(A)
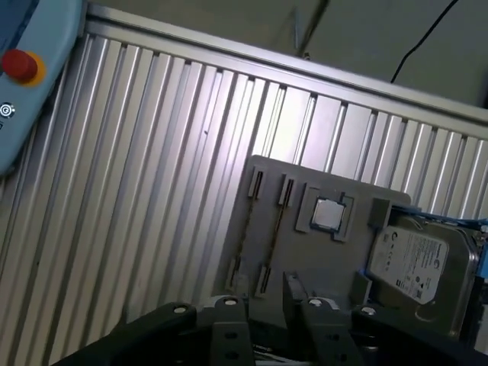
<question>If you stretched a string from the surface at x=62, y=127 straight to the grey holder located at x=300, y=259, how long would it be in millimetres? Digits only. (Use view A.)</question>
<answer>329</answer>
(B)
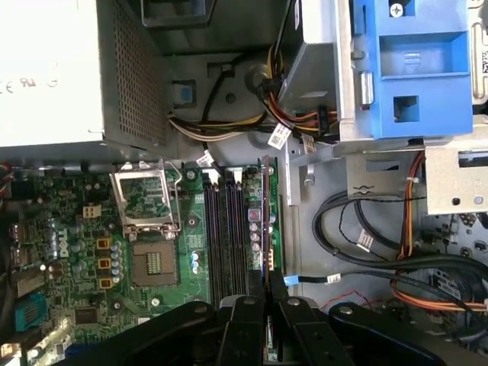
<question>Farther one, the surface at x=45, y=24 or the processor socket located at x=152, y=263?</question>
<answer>processor socket located at x=152, y=263</answer>
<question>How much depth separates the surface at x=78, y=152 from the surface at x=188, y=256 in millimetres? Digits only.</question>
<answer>100</answer>
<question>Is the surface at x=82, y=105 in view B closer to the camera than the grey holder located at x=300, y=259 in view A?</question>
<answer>Yes</answer>
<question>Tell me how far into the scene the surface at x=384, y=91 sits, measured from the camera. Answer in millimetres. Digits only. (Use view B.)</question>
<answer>124</answer>
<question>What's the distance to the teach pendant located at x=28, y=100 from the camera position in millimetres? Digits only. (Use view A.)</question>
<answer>320</answer>
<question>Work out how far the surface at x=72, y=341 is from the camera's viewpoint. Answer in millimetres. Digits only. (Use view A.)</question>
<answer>367</answer>
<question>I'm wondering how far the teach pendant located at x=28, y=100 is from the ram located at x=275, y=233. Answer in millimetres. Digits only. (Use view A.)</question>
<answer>309</answer>
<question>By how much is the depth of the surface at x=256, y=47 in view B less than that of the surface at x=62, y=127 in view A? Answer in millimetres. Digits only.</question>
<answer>87</answer>
